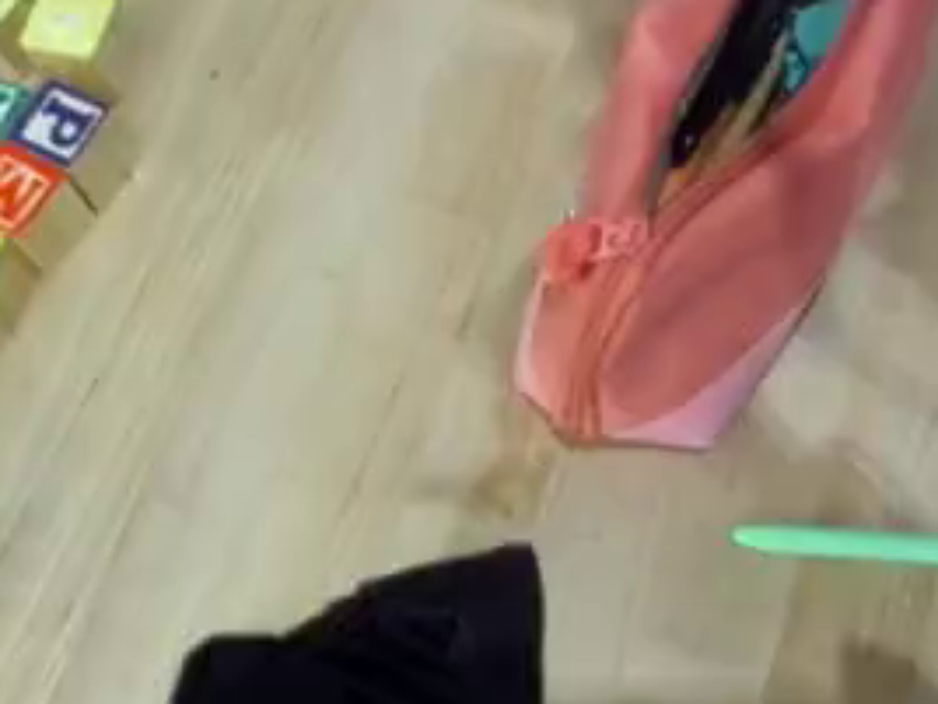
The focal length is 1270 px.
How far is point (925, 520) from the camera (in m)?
0.44
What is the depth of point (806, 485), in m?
0.44
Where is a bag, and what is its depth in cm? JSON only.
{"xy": [722, 267], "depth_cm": 38.9}
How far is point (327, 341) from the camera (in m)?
0.47
